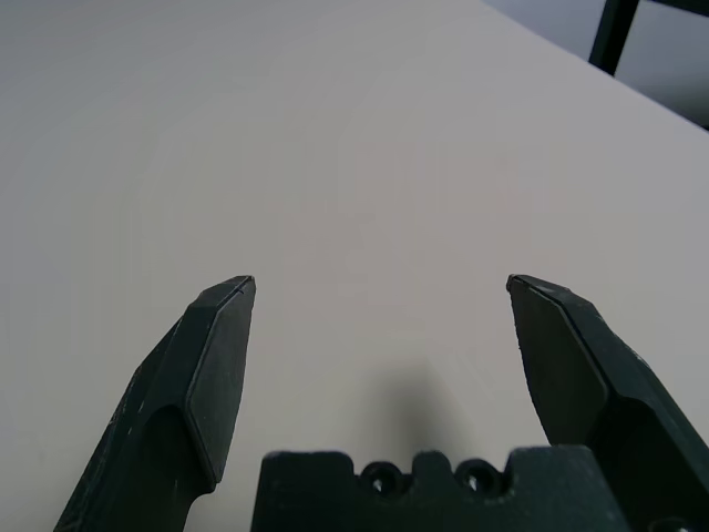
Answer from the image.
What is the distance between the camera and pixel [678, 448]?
67 millimetres
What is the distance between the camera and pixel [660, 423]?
70 millimetres
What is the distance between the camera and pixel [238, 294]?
107 millimetres
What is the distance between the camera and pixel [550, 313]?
100 millimetres
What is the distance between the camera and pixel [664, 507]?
69 millimetres
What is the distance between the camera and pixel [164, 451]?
72 millimetres
